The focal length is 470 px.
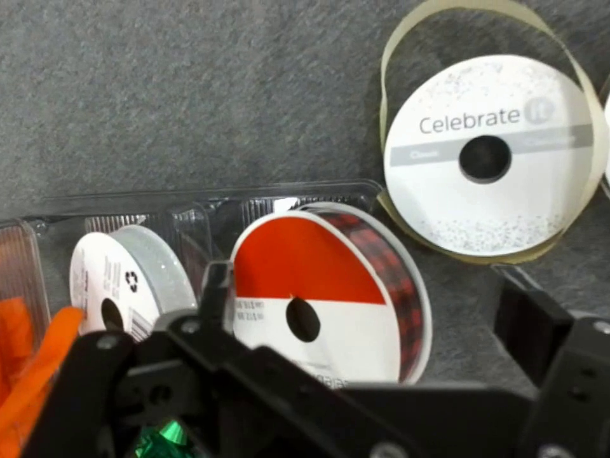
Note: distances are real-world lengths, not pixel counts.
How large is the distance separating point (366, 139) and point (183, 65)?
0.111 m

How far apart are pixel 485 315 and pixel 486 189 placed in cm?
5.6

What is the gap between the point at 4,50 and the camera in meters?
0.290

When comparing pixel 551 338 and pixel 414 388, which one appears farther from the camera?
pixel 551 338

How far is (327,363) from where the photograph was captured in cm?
19.0

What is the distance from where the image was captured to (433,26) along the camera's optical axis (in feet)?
0.687

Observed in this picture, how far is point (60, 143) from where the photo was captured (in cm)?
28.9

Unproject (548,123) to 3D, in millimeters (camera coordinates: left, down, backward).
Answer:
(-92, -40, -183)

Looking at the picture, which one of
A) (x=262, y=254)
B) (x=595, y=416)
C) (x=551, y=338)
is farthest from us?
(x=262, y=254)

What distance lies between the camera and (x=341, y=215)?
18.8 centimetres

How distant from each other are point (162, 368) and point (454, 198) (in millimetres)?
140

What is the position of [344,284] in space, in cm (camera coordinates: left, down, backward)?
(-1.4, 2.1, -17.6)

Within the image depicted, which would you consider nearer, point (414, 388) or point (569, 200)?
point (414, 388)

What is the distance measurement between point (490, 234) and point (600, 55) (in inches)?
3.23

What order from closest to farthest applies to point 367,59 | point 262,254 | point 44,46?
point 262,254, point 367,59, point 44,46

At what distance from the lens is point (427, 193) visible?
0.663ft

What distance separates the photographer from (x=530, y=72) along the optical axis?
0.601 ft

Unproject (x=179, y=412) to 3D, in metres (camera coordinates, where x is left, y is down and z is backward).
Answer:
(0.031, 0.045, -0.113)

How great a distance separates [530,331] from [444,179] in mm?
80

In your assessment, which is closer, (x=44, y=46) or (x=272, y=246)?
(x=272, y=246)

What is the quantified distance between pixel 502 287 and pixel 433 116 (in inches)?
3.13

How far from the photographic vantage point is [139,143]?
270 mm

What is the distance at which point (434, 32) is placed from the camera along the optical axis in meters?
0.210
